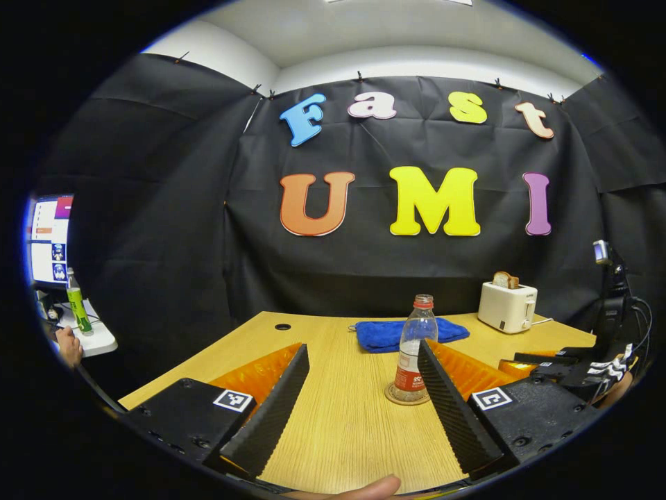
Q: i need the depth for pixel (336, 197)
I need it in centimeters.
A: Around 80.0 centimeters.
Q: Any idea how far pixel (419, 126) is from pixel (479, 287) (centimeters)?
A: Just about 77.8 centimeters.
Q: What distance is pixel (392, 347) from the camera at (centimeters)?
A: The depth is 47.4 centimeters.
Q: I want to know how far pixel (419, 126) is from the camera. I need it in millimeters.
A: Close to 749 millimeters.
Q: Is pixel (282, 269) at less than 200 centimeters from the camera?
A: Yep.
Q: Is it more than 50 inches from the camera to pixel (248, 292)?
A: Nope.
